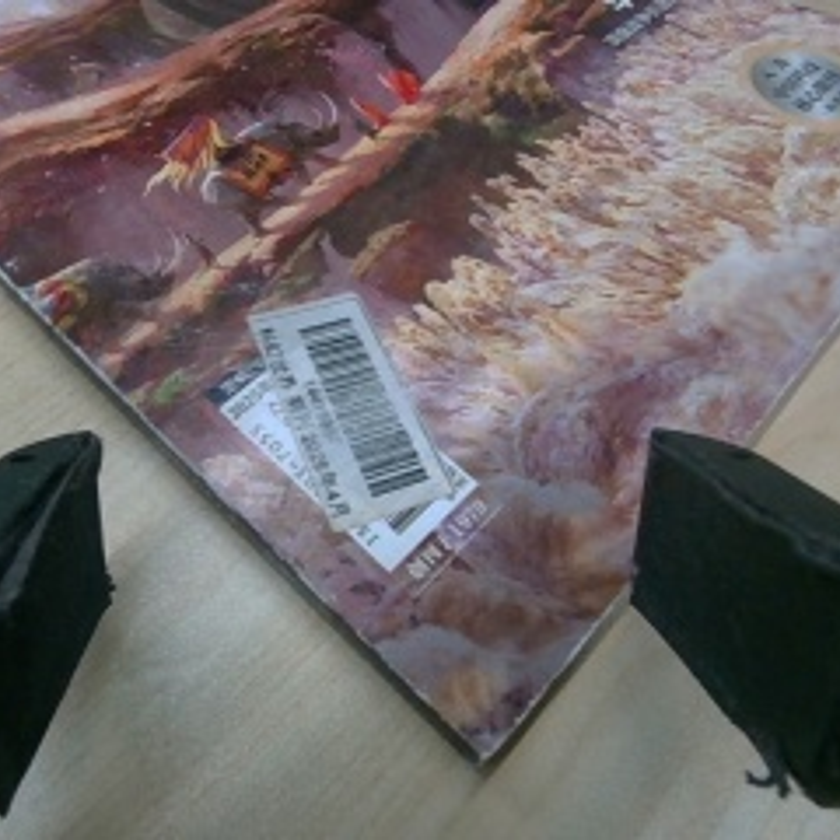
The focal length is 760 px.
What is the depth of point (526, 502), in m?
0.112
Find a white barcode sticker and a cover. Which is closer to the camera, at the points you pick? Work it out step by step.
White barcode sticker: pixel (376, 474), depth ~ 11.3 cm
Cover: pixel (428, 239), depth ~ 13.7 cm
Depths: 11.3 < 13.7
Closer: white barcode sticker
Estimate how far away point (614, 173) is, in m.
0.150
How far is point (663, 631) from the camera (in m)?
0.088
